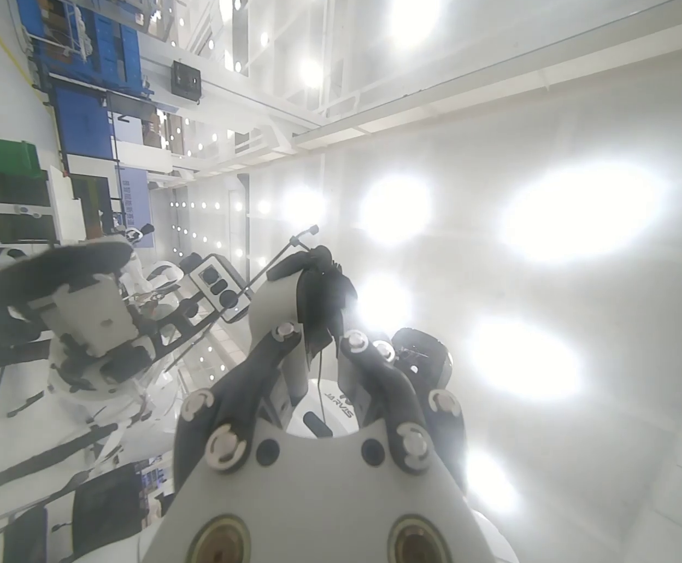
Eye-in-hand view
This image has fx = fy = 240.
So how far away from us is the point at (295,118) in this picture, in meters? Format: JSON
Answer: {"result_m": 2.87}
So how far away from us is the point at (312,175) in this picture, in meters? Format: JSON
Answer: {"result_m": 3.55}
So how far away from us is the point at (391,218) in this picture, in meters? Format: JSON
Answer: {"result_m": 2.59}
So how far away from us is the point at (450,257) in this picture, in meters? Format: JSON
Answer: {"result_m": 2.40}
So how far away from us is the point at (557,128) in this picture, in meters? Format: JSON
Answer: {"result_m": 1.79}
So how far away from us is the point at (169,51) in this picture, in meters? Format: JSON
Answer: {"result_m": 2.27}
